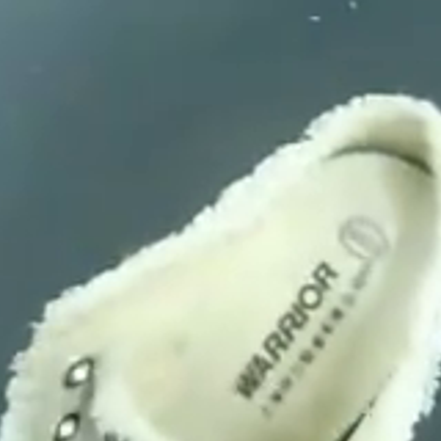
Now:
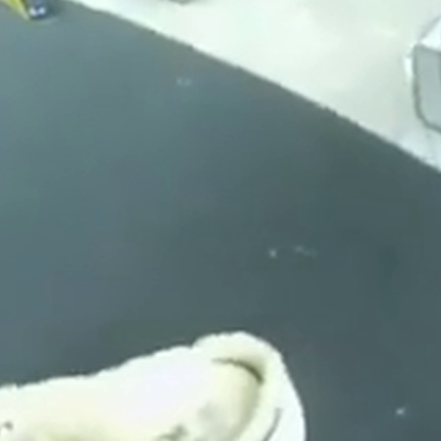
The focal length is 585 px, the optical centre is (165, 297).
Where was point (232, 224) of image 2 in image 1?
[247, 11]
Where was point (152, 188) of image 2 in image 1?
[120, 15]
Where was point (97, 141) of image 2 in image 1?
[24, 1]
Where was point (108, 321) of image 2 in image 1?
[136, 186]
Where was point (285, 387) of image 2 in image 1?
out of view
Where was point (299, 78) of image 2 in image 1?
out of view
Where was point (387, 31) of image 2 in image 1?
out of view
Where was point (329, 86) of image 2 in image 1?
out of view
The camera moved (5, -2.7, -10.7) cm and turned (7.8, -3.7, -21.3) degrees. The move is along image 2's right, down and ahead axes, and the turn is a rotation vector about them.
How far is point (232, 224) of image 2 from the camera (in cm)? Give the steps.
Same point in image 1: (247, 11)
Lens distortion: too large to triangulate
Estimated depth ≈ 36.0 cm
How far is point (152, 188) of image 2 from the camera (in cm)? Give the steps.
Same point in image 1: (120, 15)
Lens distortion: too large to triangulate
Estimated depth ≈ 39.8 cm
